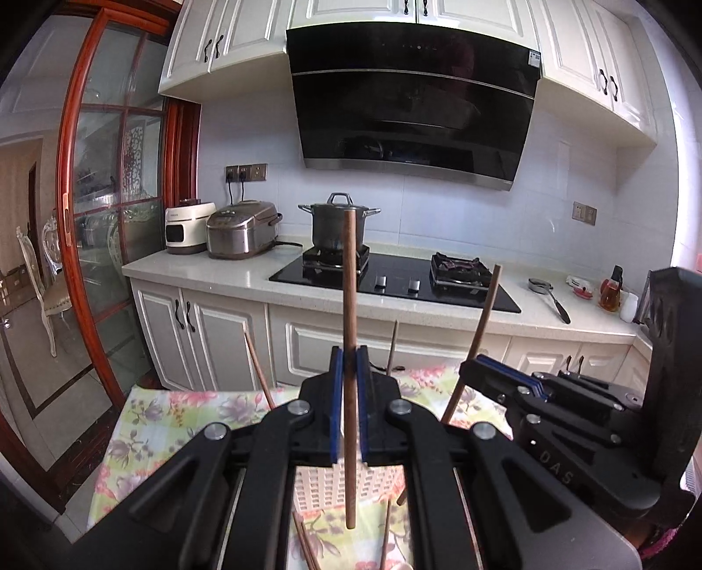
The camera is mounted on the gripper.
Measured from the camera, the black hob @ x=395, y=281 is 34.8 inches away.
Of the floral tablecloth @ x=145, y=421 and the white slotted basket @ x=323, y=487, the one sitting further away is the floral tablecloth.
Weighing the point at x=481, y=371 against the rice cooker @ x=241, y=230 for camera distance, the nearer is the point at x=481, y=371.
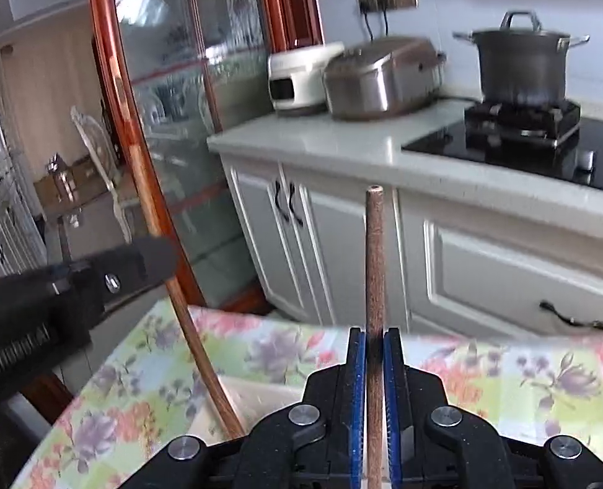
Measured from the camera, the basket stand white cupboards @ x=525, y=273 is 21.8 inches away.
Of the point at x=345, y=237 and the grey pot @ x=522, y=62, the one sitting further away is the point at x=345, y=237.
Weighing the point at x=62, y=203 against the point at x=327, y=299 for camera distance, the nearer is the point at x=327, y=299.
